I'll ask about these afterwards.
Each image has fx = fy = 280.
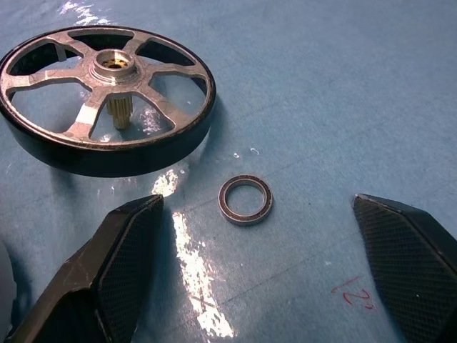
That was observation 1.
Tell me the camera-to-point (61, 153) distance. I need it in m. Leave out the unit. 0.090
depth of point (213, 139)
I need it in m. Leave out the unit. 0.131
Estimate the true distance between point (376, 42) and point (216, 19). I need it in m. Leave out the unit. 0.108
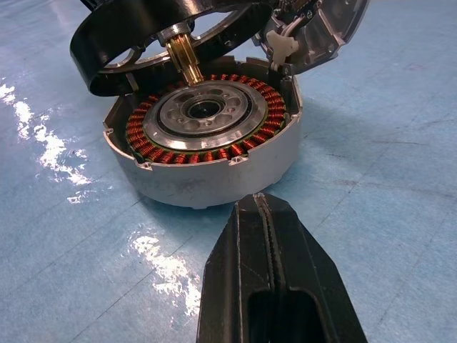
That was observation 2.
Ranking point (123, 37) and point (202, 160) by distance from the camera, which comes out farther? point (202, 160)
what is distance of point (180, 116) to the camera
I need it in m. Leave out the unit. 0.140
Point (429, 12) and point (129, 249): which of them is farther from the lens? point (429, 12)
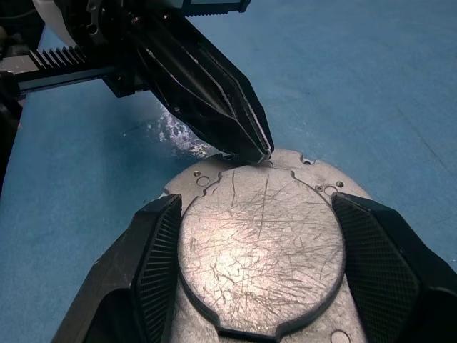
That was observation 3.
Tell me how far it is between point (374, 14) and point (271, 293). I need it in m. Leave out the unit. 0.307
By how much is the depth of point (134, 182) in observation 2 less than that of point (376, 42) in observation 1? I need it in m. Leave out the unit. 0.054
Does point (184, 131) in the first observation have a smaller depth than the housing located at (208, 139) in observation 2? Yes
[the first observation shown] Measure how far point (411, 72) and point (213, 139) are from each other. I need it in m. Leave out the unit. 0.126
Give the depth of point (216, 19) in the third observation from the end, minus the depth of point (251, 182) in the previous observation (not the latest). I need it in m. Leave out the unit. 0.078
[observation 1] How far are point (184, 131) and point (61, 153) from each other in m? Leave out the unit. 0.042
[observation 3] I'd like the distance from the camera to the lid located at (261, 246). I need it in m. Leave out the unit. 0.087
